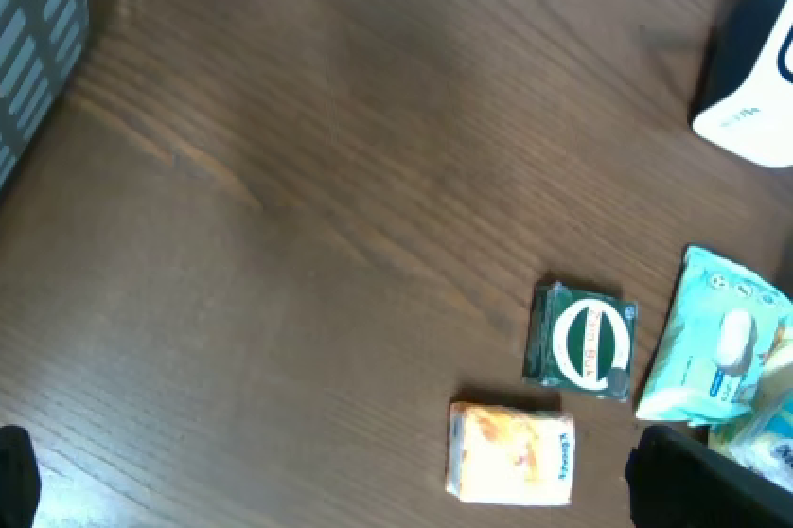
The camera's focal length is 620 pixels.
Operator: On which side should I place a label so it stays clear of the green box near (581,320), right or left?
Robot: left
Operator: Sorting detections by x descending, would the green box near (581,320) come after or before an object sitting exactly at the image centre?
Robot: before
